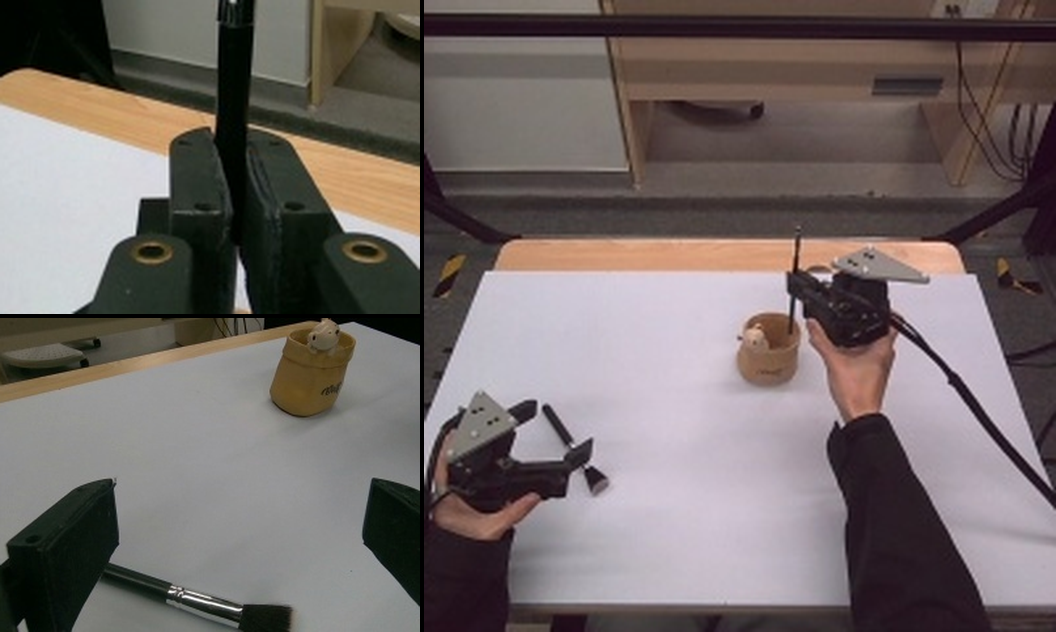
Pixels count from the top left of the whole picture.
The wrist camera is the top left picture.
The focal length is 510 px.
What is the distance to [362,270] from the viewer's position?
69 millimetres

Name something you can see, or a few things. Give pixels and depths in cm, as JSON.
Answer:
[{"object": "slim upright brush", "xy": [233, 36], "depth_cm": 9.1}]

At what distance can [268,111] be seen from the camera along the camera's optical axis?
1.596m

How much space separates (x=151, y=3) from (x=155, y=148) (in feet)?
4.043

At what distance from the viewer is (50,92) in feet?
1.841

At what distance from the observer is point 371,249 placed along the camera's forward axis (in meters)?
0.075

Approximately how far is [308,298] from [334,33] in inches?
61.18

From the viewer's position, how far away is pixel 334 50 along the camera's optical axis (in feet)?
5.202

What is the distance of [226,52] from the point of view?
92 millimetres

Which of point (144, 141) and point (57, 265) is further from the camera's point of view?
point (144, 141)

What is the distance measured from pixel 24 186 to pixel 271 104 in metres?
1.281

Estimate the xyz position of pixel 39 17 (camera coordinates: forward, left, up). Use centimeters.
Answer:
(144.0, 49.9, 40.6)

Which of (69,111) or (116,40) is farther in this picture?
(116,40)

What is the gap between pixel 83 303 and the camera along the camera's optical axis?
1.024 ft

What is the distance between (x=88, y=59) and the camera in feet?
5.051

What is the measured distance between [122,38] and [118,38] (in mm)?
21

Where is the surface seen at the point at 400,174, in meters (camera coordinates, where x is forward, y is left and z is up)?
(0.412, -0.149, -0.014)

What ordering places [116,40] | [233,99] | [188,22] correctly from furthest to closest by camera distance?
[116,40] → [188,22] → [233,99]
